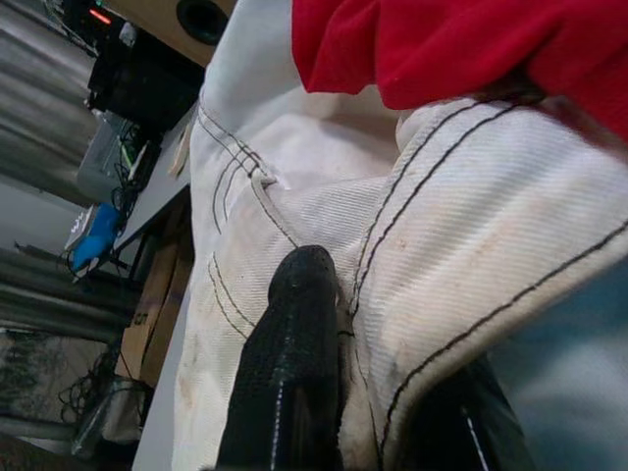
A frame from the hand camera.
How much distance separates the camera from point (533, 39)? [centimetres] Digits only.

6.1

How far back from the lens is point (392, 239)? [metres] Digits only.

0.070

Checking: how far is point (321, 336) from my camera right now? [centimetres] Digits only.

6.2

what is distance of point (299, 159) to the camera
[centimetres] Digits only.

15.6

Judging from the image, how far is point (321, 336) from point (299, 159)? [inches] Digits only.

4.1

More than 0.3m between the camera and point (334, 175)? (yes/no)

No.

